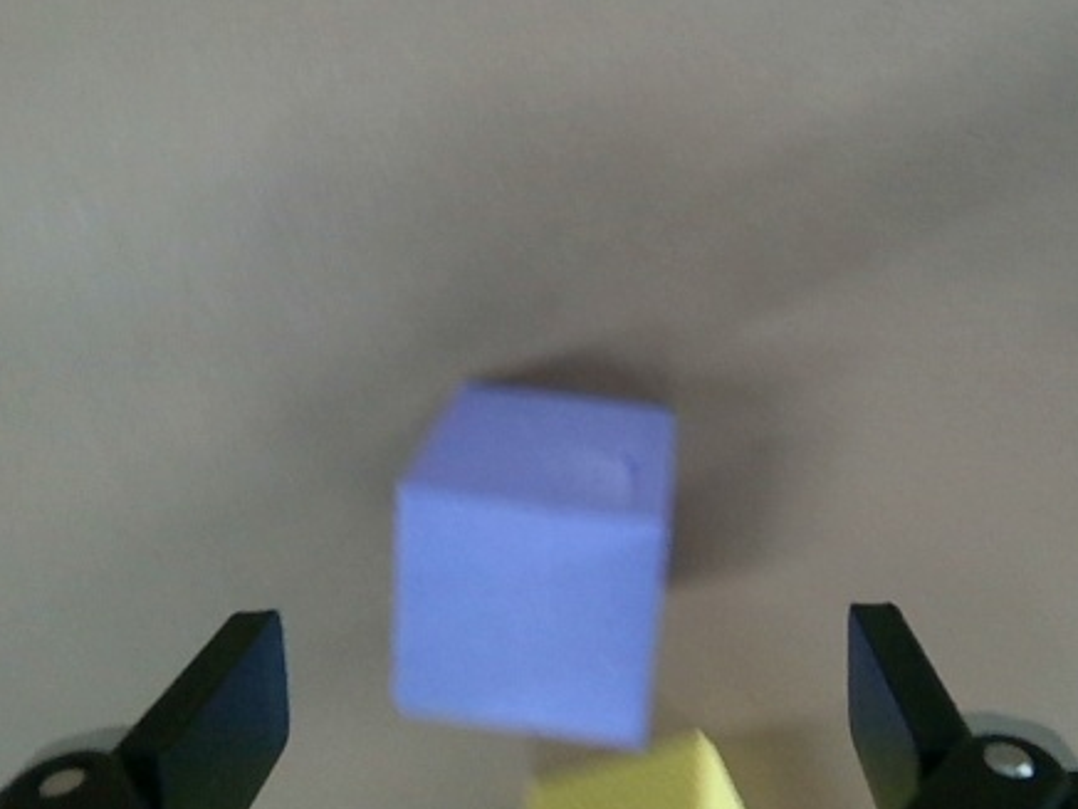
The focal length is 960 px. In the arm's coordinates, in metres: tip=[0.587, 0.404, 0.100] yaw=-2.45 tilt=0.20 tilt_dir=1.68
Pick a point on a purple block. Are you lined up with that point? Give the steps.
Purple block: at (535, 493)
Where the gripper would land: (624, 407)
Offset right in the image: about -0.016 m
Offset up in the image: about -0.004 m
Image right, in the arm's axes = (cos(yaw), sin(yaw)) = (cos(-2.45), sin(-2.45)) = (-0.770, -0.638)
Image up, in the arm's axes = (-sin(yaw), cos(yaw)) = (0.638, -0.770)
Move = offset right * image right + offset up * image up = -0.016 * (-0.770, -0.638) + (-0.004) * (0.638, -0.770) = (0.010, 0.013) m
Target = tip + move = (0.587, 0.404) + (0.010, 0.013) = (0.597, 0.417) m
Length of the move = sqrt(0.010^2 + 0.013^2) = 0.016 m
Lined up (within 0.02 m)? 0.016 < 0.02, so yes
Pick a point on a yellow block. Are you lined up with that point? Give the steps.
Yellow block: at (666, 805)
Where the gripper would land: (624, 407)
Offset right in the image: about 0.011 m
Offset up in the image: about -0.118 m
Image right, in the arm's axes = (cos(yaw), sin(yaw)) = (cos(-2.45), sin(-2.45)) = (-0.770, -0.638)
Image up, in the arm's axes = (-sin(yaw), cos(yaw)) = (0.638, -0.770)
Move = offset right * image right + offset up * image up = 0.011 * (-0.770, -0.638) + (-0.118) * (0.638, -0.770) = (-0.084, 0.084) m
Target = tip + move = (0.587, 0.404) + (-0.084, 0.084) = (0.503, 0.488) m
Length of the move = sqrt((-0.084)^2 + 0.084^2) = 0.119 m
Lined up (within 0.02 m)? 0.119 >= 0.02, so no
